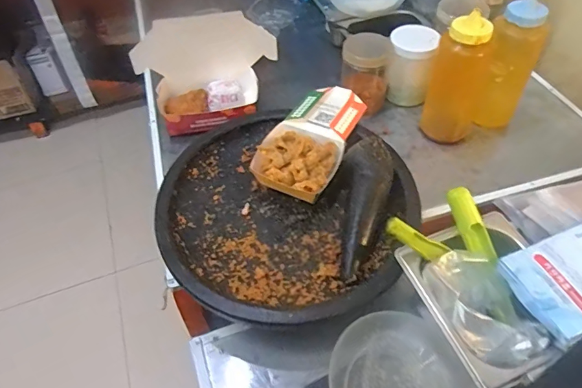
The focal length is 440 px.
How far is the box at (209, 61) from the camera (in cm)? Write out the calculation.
Edge pixels: (129, 56), (278, 56)
Physical span: about 27.2 cm
Apparent span = 278 - 129 = 149 px
Depth = focal length * physical span / apparent span = 440 * 27.2 / 149 = 80.3 cm
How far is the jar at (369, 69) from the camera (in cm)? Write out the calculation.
Edge pixels: (375, 33), (365, 115)
Physical span: about 15.7 cm
Apparent span = sqrt((375 - 365)^2 + (115 - 33)^2) = 83 px
Depth = focal length * physical span / apparent span = 440 * 15.7 / 83 = 83.2 cm
